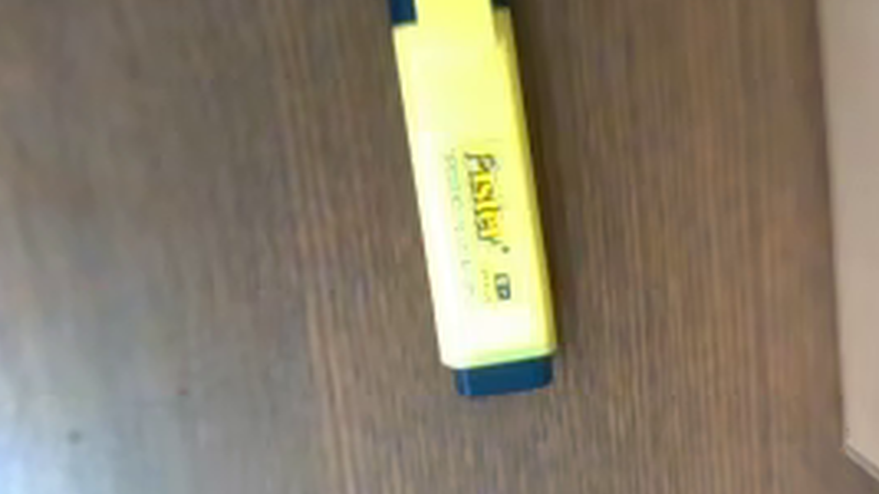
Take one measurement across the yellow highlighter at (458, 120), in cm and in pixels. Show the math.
Actual size ≈ 2.3 cm
Endpoints: (410, 127), (520, 112)
Apparent size = √((520 − 410)² + (127 − 112)²) = 111 px
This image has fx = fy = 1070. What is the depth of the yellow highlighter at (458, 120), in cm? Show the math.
Depth = focal length × actual size / apparent size = 1070 × 2.3 / 111 = 22.2 cm
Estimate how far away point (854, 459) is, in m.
0.252
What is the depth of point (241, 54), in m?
0.235
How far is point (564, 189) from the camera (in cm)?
24.1
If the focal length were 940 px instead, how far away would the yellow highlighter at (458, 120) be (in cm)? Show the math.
Depth = focal length × actual size / apparent size = 940 × 2.3 / 111 = 19.5 cm
